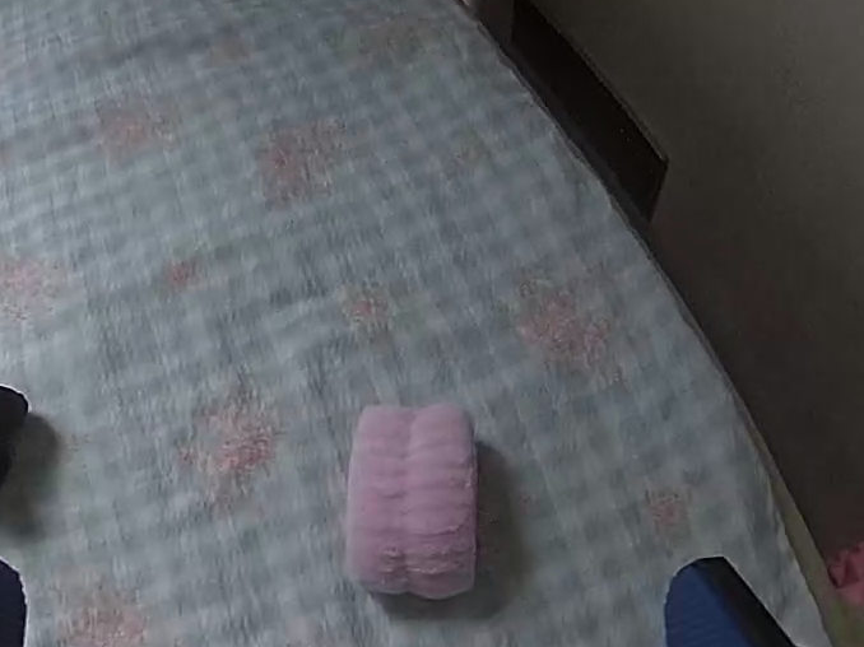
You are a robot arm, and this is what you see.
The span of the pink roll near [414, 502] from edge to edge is five centimetres.
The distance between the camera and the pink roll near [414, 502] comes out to thirty centimetres.
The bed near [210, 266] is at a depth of forty centimetres.
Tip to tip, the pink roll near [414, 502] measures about eight centimetres.
